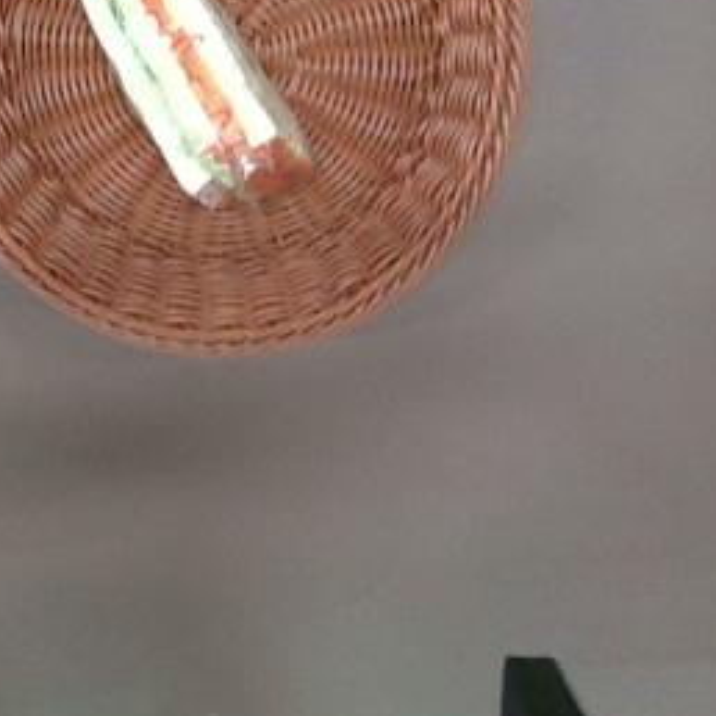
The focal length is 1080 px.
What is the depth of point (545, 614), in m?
0.669
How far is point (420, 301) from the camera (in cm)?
60.4
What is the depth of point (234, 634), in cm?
67.2
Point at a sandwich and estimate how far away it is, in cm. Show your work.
Location: (231, 145)
Edge pixels: (131, 99), (236, 36)
Apparent size = √((236 − 131)² + (99 − 36)²) = 122 px
Real size ≈ 5.3 cm
Depth = focal length × real size / apparent size = 1080 × 5.3 / 122 = 46.9 cm
